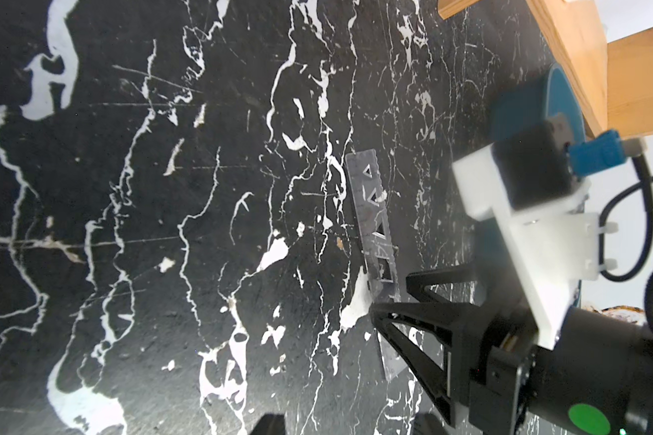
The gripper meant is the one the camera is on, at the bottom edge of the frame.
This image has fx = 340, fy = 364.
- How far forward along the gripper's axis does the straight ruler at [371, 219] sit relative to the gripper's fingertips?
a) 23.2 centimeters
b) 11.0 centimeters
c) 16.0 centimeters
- c
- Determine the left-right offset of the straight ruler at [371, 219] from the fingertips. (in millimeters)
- 14 millimeters right.
